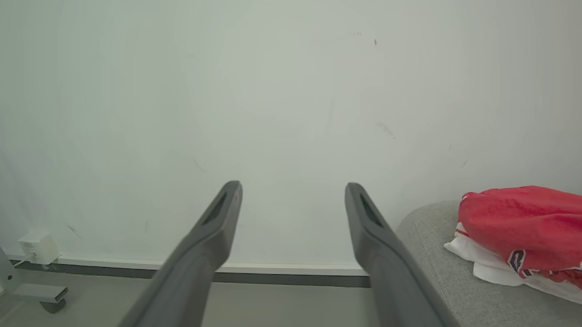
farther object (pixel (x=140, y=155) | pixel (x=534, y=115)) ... Pixel (x=140, y=155).
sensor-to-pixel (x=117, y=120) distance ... 61.7 cm.
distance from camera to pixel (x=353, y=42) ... 47.6 cm.
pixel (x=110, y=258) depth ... 80.4 cm.
